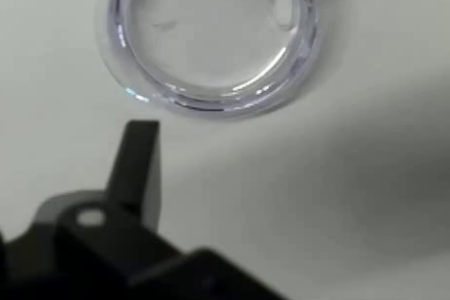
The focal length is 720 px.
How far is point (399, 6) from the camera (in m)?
0.27
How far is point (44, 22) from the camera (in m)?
0.27
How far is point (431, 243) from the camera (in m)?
0.32
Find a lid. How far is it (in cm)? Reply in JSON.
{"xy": [207, 21], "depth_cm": 27.0}
